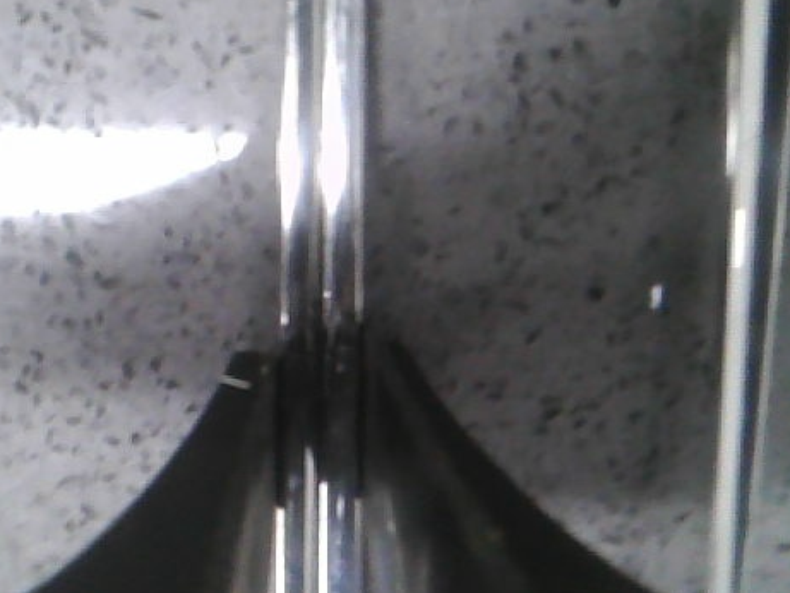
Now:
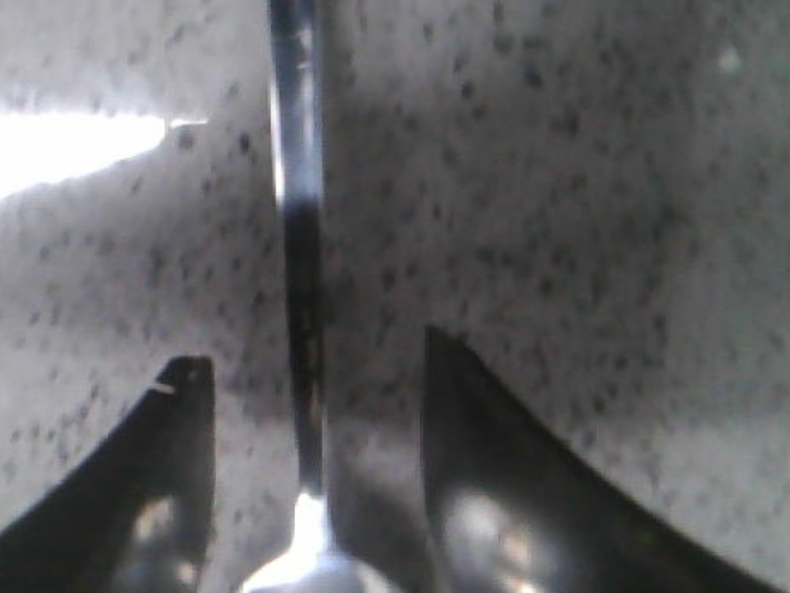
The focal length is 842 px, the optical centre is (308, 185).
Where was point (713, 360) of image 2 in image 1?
out of view
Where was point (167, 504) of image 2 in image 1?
on the gripper
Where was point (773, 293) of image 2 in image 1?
out of view
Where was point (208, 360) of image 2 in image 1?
on the gripper
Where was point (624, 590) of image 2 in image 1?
on the gripper
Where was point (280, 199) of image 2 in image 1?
moved
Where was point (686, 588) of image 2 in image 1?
on the gripper
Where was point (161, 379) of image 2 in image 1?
on the gripper
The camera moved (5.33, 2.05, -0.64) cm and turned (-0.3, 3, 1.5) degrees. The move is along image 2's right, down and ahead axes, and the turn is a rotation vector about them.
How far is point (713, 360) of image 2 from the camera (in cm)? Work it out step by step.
Same point in image 1: out of view, so can't triangulate
Depth: about 13.9 cm
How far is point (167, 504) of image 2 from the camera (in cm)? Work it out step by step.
Same point in image 1: it moves with the camera, so can't triangulate
Depth: about 8.2 cm
